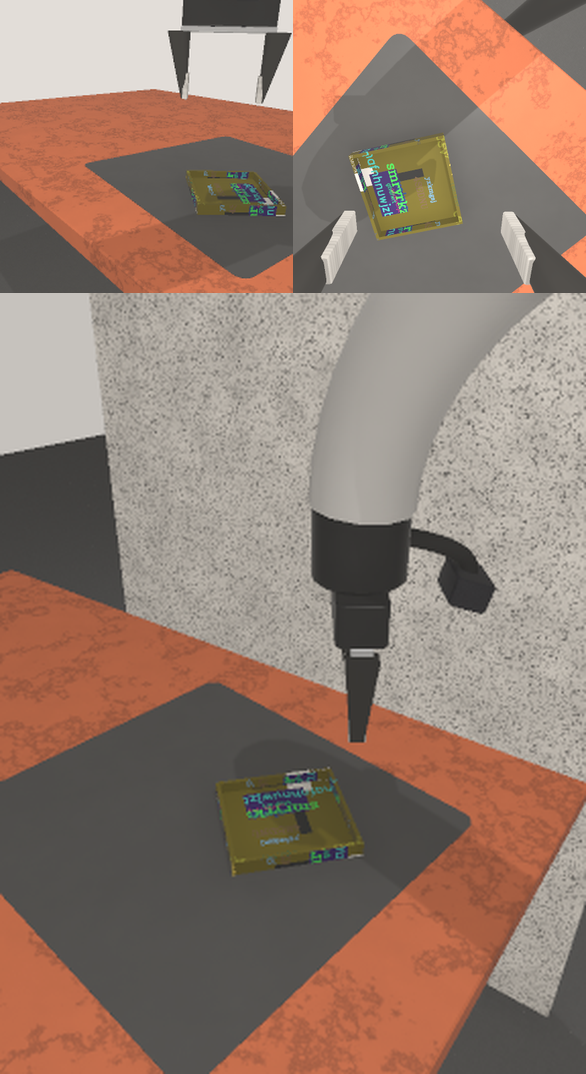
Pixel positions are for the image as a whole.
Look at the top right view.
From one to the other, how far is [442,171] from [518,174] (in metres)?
0.103

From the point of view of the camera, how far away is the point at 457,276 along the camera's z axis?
329mm

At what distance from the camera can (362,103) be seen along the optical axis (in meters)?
0.246

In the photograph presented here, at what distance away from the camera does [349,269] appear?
31.7cm

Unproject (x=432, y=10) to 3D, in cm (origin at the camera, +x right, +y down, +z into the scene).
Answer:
(-0.8, -14.9, 22.1)

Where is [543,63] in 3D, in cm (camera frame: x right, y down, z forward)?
(12.1, -9.7, 24.3)

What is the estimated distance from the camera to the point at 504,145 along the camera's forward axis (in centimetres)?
27.0

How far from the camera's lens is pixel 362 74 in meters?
0.237

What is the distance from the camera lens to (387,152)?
263 mm

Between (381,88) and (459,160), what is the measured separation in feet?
0.434

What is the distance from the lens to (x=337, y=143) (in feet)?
0.852

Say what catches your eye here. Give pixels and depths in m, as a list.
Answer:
- tray [407, 186]: 0.278 m

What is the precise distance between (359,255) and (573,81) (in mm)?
371

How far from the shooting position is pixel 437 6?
22.0 centimetres
